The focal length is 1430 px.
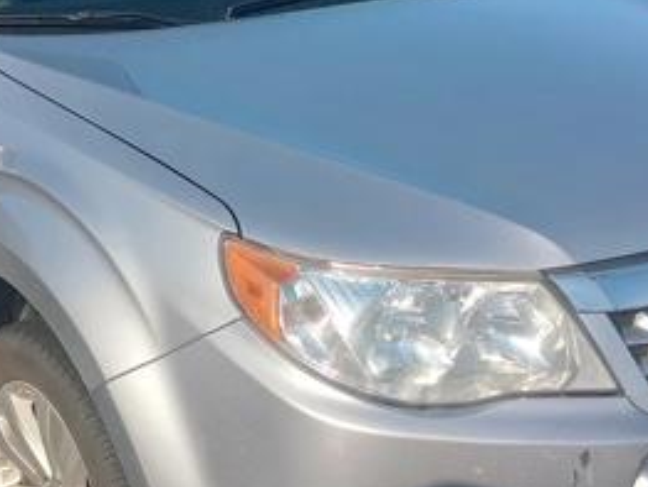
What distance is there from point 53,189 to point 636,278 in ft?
3.43

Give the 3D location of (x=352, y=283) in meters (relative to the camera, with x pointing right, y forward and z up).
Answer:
(0.04, 2.25, -0.06)

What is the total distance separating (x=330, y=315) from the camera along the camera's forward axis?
7.34ft

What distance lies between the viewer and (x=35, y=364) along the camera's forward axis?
2626mm

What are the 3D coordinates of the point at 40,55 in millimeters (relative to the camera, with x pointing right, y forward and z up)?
(-574, 2888, 381)

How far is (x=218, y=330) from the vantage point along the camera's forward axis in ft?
7.44

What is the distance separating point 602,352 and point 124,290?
2.58 feet

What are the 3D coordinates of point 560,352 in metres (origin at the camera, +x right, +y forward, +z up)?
(0.37, 2.26, -0.17)

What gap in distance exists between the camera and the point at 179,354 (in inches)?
90.8

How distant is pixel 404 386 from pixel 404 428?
73mm

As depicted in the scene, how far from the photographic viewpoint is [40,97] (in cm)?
275

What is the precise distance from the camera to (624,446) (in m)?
2.21

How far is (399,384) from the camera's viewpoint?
223cm

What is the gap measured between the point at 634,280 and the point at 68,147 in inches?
41.0

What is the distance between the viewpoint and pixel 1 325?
10.00ft

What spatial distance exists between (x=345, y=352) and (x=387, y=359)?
2.6 inches

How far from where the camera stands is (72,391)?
99.7 inches

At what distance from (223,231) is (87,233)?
12.3 inches
